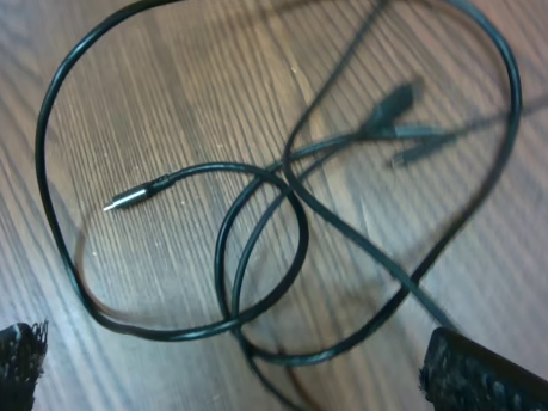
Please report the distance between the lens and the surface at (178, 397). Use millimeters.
Around 214 millimetres.
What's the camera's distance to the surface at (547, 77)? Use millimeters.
Its depth is about 225 millimetres.
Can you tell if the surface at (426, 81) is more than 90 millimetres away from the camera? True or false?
true
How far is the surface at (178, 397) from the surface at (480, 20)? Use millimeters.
Looks like 276 millimetres.
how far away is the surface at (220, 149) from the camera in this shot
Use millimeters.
236 millimetres, roughly.
